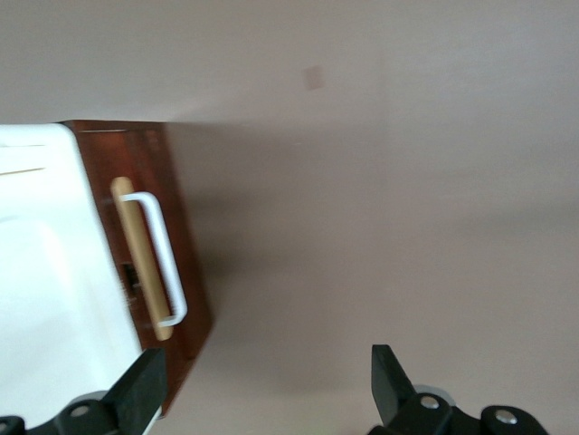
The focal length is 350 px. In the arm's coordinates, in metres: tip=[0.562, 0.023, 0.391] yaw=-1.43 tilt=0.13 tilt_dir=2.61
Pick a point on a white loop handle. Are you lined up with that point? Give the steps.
White loop handle: pixel (146, 198)
Going straight down, the gripper lands at: (303, 189)
Gap right in the image: about -0.173 m
Gap up in the image: about 0.015 m (as if seen from straight overhead; perspective puts the point's pixel below the landing spot)
Image right, in the arm's axes = (cos(yaw), sin(yaw)) = (cos(-1.43), sin(-1.43)) = (0.140, -0.990)
Image up, in the arm's axes = (-sin(yaw), cos(yaw)) = (0.990, 0.140)
Move = gap right * image right + gap up * image up = -0.173 * (0.140, -0.990) + 0.015 * (0.990, 0.140) = (-0.009, 0.173) m
Goal = tip + move = (0.562, 0.023) + (-0.009, 0.173) = (0.553, 0.196) m
Distance to move = sqrt((-0.009)^2 + 0.173^2) = 0.173 m
Lined up (within 0.02 m)? 0.173 >= 0.02, so no
